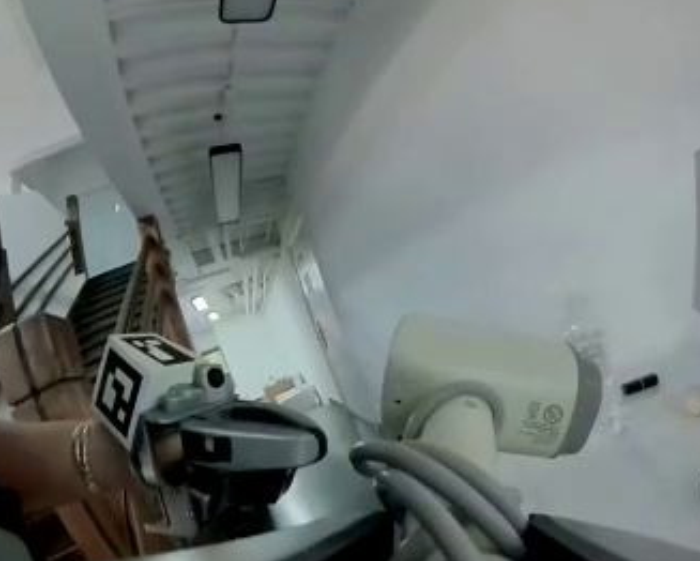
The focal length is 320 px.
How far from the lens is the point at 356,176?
79.46 inches

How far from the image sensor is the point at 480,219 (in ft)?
3.592

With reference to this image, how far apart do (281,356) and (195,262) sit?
74.55 inches

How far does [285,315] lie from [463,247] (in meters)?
4.557

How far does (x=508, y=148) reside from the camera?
908 millimetres

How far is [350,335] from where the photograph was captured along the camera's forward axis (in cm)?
303.6

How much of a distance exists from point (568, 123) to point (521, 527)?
935 mm

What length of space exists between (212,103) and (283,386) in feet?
13.542

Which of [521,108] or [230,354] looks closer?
[521,108]

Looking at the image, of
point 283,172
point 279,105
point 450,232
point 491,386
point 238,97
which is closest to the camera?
point 491,386

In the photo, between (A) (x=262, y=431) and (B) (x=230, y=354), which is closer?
(A) (x=262, y=431)

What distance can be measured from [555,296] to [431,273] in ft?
2.273

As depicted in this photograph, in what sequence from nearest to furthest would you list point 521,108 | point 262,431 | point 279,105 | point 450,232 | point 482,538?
1. point 482,538
2. point 262,431
3. point 521,108
4. point 450,232
5. point 279,105

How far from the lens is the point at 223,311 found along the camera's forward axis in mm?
5190

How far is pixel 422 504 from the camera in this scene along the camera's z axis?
0.079m

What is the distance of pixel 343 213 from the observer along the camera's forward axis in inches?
93.80

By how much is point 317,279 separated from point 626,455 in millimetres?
3365

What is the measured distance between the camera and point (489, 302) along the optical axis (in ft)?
3.733

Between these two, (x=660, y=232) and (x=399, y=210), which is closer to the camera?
(x=660, y=232)

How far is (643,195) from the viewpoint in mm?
541

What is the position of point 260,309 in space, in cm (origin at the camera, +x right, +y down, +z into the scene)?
(-142.3, 42.5, 536.1)

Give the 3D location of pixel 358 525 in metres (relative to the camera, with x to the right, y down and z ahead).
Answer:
(-0.002, 0.075, 0.085)

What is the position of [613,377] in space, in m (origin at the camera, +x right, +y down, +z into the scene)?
(0.570, 0.196, 0.530)
